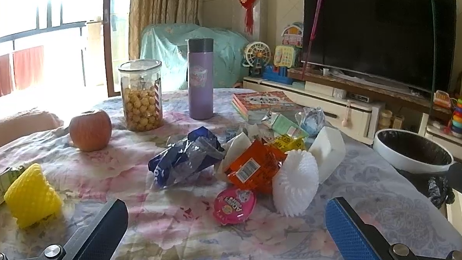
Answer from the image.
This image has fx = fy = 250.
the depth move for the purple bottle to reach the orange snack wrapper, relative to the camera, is closer
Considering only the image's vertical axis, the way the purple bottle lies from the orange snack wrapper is up.
